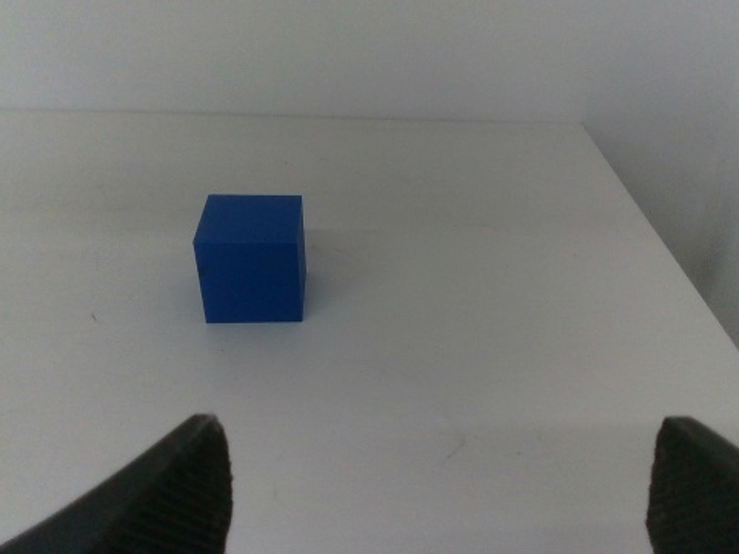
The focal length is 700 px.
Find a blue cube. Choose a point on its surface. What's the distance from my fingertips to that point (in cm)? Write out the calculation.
Where the fingertips would meet: at (447, 461), depth ≈ 11.9 cm
Blue cube: at (248, 243), depth ≈ 35.3 cm
Ahead = object depth − fingertip depth = 35.3 − 11.9 = 23.4 cm
Right of the fingertips ≈ -8.8 cm
Down from the fingertips ≈ -4.8 cm
Distance = √(ahead² + right² + down²) = √(23.4² + (-8.8)² + (-4.8)²) = 25.5 cm
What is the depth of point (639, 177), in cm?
69.9
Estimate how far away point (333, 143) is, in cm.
59.6
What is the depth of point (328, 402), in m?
0.336
